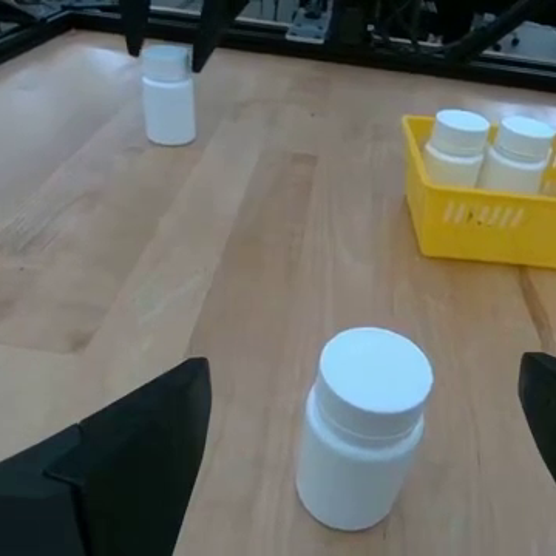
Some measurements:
**Question:** From the camera, how far is the bottle at (365, 403)?
**Answer:** 0.145 m

**Question:** Looking at the bottle at (365, 403), how wide is it?
**Answer:** 0.037 m

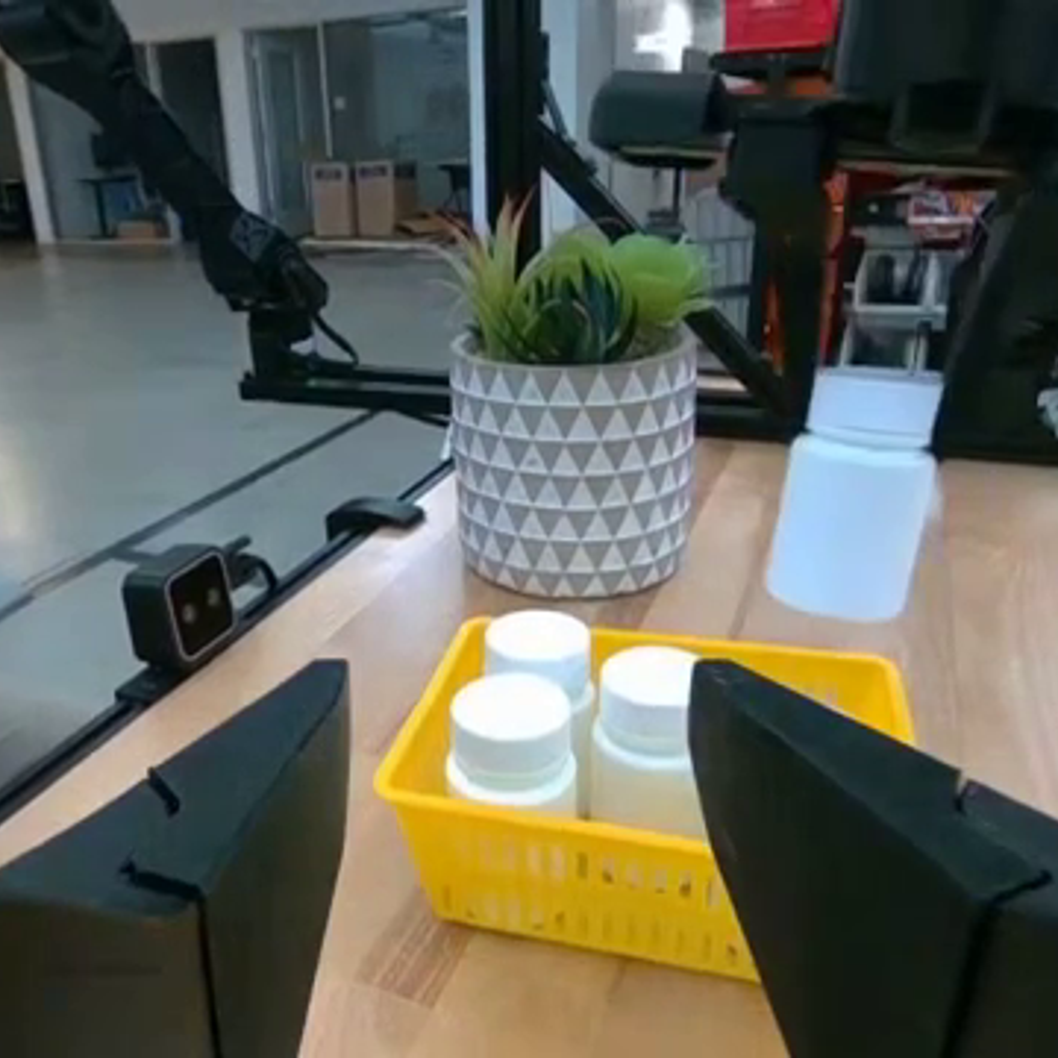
**Question:** From the camera, how far is the bottle at (509, 762)?
**Answer:** 0.278 m

